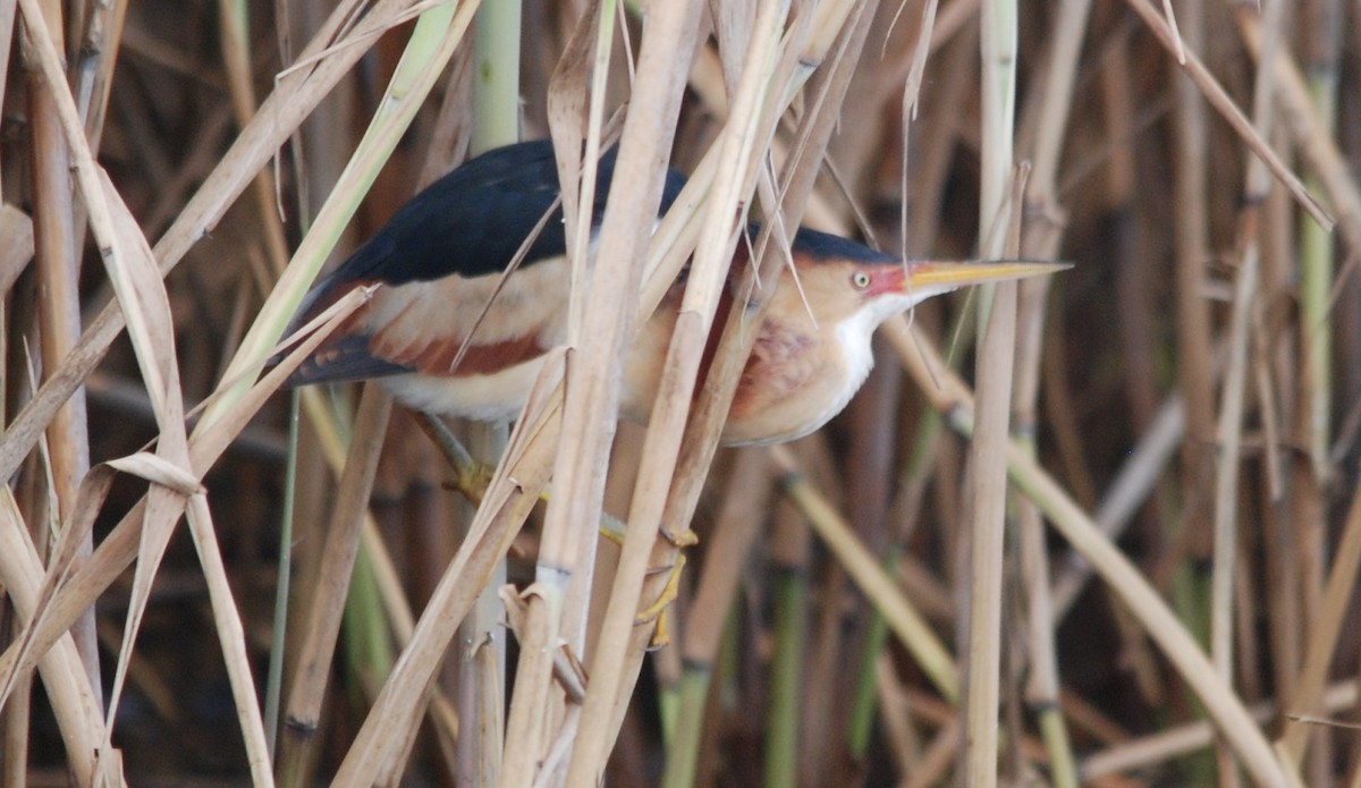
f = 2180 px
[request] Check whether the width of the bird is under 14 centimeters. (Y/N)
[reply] Y.
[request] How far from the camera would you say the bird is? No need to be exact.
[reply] 62 centimeters.
